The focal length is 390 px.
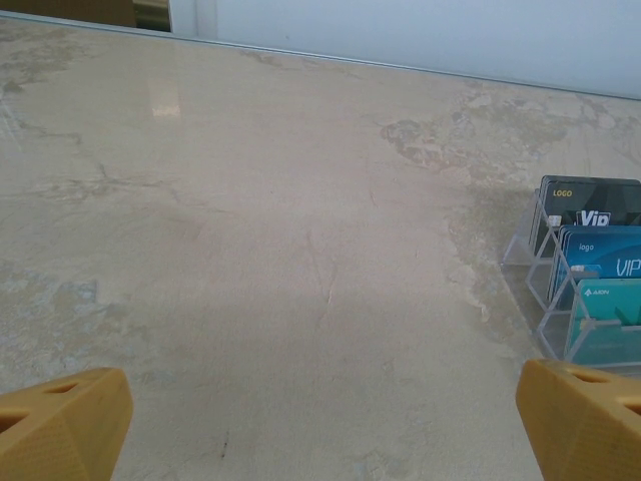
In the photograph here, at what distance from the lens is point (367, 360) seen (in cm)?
24.8

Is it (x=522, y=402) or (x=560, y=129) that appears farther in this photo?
(x=560, y=129)

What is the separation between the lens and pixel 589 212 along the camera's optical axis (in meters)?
0.285

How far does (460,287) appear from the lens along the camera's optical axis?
29.7 cm

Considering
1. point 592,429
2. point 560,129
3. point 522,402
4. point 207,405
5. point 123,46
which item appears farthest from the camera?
point 560,129

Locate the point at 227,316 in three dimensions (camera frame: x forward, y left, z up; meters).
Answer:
(0.252, 0.057, -0.050)

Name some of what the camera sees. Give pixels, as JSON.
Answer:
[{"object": "clear plastic card stand", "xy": [530, 264]}]

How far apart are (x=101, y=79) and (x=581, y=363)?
486 millimetres

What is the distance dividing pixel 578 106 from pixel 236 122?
463 mm

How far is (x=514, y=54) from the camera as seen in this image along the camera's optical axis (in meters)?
0.602

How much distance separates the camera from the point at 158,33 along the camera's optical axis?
1.565ft

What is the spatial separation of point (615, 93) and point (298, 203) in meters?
0.654

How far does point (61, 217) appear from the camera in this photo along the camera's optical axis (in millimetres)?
280

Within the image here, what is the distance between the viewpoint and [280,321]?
0.840 ft

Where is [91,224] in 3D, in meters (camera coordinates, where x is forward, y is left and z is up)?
(0.281, 0.163, 0.009)

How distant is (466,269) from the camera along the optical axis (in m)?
0.310

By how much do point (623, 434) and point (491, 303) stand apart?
0.800 ft

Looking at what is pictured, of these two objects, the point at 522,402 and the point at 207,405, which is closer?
the point at 522,402
